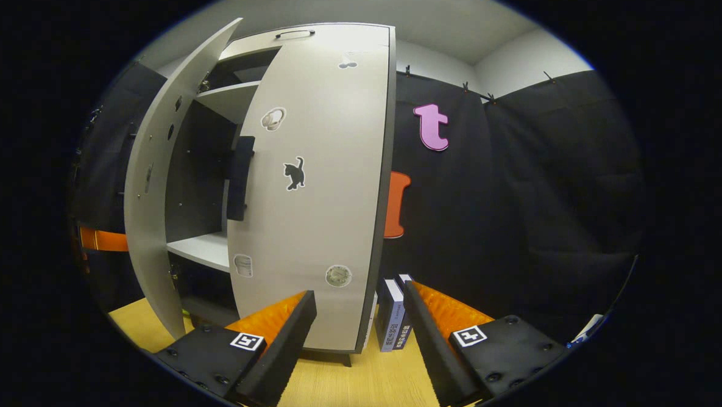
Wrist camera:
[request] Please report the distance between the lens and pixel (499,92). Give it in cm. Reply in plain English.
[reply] The estimated depth of pixel (499,92) from the camera is 85.8 cm.
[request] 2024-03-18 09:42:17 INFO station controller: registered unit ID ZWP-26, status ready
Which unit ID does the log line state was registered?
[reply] ZWP-26
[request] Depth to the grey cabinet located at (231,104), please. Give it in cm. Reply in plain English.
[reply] The camera is separated from the grey cabinet located at (231,104) by 41.1 cm.
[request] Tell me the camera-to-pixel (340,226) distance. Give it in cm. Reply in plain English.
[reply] In camera coordinates, pixel (340,226) has a depth of 31.6 cm.
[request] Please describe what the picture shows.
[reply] A fisheye view shows a pale cabinet with one door open and stickers on its front, standing on a wooden surface before black curtains, with the gripper's black and orange fingers in the foreground.
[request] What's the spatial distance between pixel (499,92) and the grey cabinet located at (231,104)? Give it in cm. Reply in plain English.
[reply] Measured point to point, pixel (499,92) and the grey cabinet located at (231,104) are 147.9 cm apart.
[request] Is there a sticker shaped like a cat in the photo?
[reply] Yes, there is a dark cat-shaped sticker.
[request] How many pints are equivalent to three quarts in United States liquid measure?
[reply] Six pints
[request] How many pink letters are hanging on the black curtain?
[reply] There is one pink letter on the curtain.
